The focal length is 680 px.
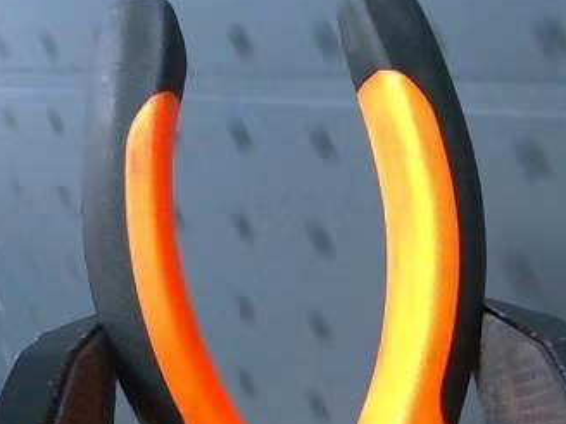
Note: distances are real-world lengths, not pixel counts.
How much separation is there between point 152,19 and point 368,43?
0.098ft

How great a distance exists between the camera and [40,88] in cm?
20.7

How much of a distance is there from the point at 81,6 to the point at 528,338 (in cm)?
15.4

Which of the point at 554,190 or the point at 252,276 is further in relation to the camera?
the point at 252,276

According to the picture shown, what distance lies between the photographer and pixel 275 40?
0.526 ft

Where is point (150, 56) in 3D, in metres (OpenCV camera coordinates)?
(-0.018, -0.021, 0.092)

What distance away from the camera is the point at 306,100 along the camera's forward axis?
16.1 centimetres

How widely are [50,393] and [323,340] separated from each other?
109 mm

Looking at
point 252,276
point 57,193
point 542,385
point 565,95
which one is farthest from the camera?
point 57,193

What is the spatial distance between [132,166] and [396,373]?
1.70 inches

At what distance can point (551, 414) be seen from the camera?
0.076 meters

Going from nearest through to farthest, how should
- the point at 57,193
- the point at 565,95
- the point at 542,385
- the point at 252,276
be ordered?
1. the point at 542,385
2. the point at 565,95
3. the point at 252,276
4. the point at 57,193

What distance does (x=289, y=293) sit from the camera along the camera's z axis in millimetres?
175

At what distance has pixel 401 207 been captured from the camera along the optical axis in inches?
3.63

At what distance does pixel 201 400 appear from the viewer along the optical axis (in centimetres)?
8.3

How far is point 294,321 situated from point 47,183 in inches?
3.79

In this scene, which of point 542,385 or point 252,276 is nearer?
point 542,385

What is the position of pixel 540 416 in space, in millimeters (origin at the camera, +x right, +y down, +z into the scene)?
(30, 24, 79)

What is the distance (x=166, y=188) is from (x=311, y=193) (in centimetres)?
7.9

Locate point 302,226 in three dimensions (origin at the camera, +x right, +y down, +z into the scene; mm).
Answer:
(5, 4, 169)

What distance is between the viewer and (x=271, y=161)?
0.169 m

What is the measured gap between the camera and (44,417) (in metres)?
0.068

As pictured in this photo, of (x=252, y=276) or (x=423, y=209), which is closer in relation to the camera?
(x=423, y=209)
